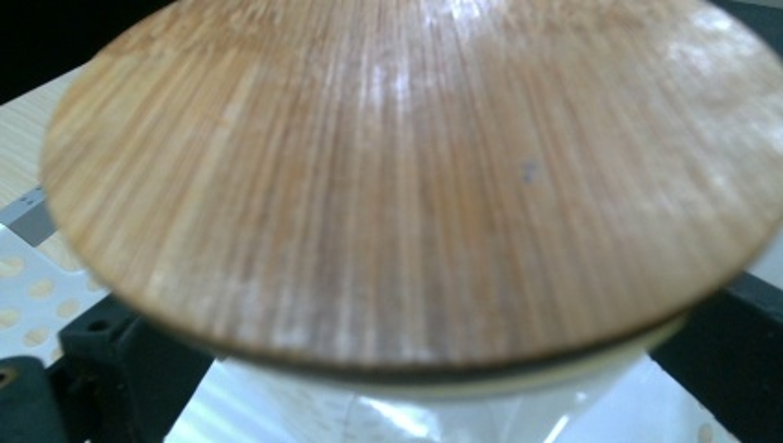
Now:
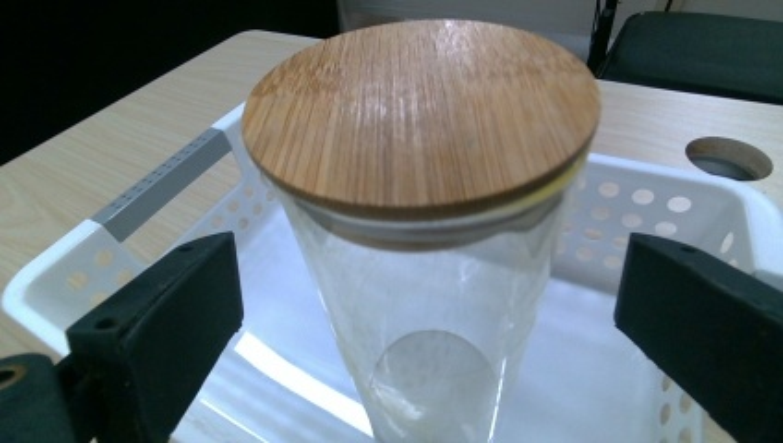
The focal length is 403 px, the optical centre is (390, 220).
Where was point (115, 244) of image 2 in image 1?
[26, 250]
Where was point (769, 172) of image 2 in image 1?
out of view
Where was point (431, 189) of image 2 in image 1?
[439, 307]
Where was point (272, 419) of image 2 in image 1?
out of view
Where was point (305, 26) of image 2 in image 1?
out of view
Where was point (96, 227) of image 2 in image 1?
out of view
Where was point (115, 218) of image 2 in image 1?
[24, 218]
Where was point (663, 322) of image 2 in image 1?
on the gripper
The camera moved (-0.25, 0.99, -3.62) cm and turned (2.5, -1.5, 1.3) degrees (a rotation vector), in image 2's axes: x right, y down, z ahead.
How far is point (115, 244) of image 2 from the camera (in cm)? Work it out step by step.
In image 1: (26, 250)
Lens distortion: small
Corrected for the turn = (26, 250) rotated by (-2.5, 1.5, -1.3) degrees = (44, 275)
Parallax in x = 44 - 115 = -71 px
Pixels from centre = 44 - 390 = -346 px
Depth = (focal length * move right - pixels from centre * move ahead) / parallax = (403 * (-0.25) - (-346) * (-3.62)) / (-71) = (-100.75 - 1252.52) / (-71) = -1353.27 / (-71) = 19.1 cm
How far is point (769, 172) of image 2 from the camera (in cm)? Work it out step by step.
In image 1: out of view, so can't triangulate
Depth by eye: about 26.7 cm
